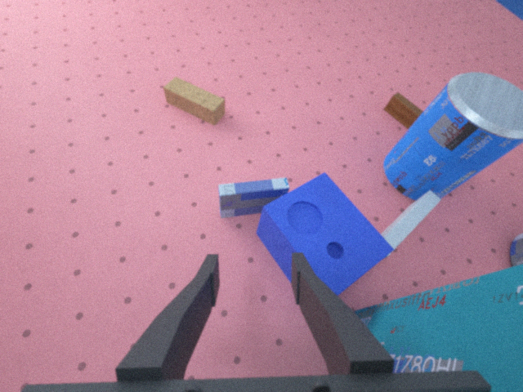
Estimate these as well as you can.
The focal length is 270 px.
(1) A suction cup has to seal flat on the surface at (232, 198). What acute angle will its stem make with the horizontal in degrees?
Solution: 2
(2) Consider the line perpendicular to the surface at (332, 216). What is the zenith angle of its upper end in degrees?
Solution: 0
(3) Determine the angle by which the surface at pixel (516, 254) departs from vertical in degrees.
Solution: 0
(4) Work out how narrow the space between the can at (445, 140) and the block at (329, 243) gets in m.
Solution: 0.092
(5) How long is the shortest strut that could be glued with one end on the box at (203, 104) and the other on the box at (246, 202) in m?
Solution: 0.106
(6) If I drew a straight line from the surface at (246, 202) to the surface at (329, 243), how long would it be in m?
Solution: 0.079
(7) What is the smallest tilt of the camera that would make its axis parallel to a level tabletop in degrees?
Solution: 60
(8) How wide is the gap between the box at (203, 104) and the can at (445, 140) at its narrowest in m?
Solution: 0.193
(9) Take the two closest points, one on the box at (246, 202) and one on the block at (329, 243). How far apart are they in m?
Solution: 0.007
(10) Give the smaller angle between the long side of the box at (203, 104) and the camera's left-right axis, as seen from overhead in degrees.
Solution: 27
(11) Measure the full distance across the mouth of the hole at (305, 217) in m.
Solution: 0.028
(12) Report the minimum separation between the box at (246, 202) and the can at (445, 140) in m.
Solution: 0.127
